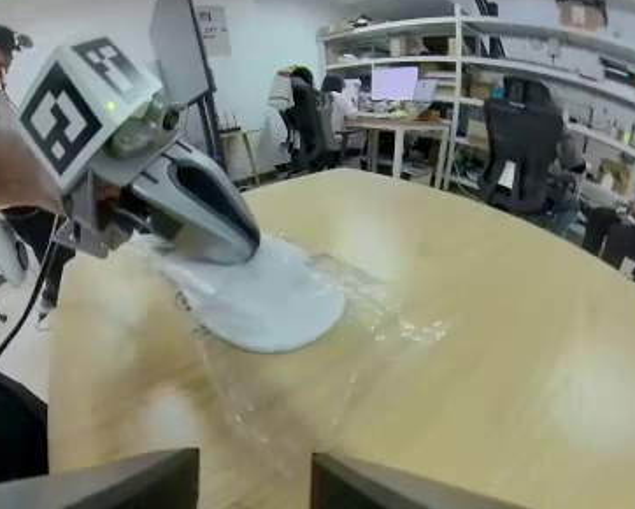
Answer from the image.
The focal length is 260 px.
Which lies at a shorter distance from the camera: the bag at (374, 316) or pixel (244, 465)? pixel (244, 465)
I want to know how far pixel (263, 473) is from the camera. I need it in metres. approximately 0.096 m
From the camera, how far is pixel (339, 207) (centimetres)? approximately 41.0 cm
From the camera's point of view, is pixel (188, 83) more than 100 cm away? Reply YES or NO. YES
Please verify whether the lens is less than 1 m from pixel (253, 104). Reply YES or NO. NO
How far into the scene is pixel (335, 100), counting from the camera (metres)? approximately 2.344 m
